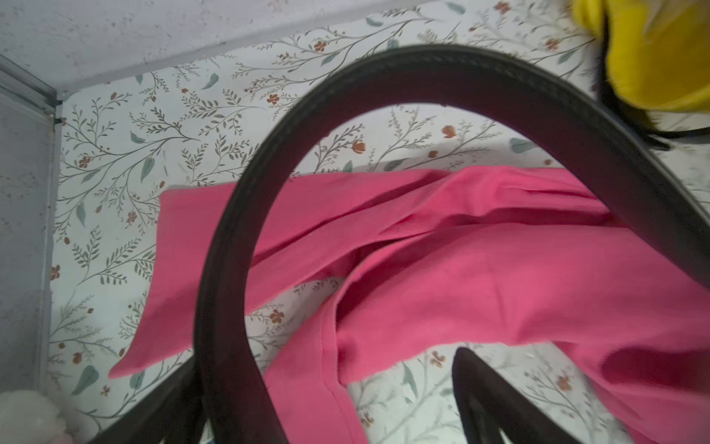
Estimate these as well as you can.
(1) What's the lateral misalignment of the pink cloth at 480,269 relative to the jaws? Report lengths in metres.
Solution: 0.115 metres to the right.
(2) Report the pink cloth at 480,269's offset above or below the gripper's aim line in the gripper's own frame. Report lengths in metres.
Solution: 0.036 metres down.
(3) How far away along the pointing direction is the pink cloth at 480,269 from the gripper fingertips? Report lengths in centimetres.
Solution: 9.9 centimetres.
